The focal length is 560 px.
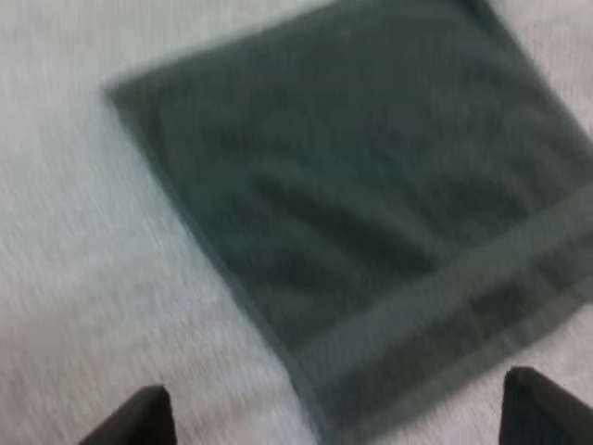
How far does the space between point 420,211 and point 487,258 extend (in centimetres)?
5.3

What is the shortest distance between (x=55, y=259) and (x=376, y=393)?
19.7 centimetres

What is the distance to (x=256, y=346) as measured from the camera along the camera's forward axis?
1.062 ft

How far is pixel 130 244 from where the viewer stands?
324 mm

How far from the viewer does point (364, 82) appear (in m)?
0.382

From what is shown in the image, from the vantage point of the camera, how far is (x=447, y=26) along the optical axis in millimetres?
407

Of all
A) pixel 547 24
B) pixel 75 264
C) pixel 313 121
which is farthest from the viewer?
pixel 547 24

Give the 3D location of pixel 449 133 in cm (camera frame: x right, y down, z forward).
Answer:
(9.6, -6.7, 38.5)

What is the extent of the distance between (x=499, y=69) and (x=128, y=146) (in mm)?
262

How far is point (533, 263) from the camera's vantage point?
374 millimetres

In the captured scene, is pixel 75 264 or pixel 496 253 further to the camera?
pixel 496 253

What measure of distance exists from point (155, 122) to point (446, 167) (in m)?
0.190

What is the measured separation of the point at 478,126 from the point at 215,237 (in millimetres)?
197

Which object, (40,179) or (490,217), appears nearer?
(40,179)

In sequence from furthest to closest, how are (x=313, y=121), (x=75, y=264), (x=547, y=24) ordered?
1. (x=547, y=24)
2. (x=313, y=121)
3. (x=75, y=264)

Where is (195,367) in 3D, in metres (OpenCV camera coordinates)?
(-0.062, 0.075, 0.314)

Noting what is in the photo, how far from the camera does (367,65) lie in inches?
15.18

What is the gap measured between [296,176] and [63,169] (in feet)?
0.448

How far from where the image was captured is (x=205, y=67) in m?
0.361

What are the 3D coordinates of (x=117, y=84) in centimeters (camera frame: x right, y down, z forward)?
(-11.6, -9.0, 34.6)

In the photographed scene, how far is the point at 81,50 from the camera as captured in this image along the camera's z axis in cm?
34.7

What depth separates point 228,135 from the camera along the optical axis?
353mm
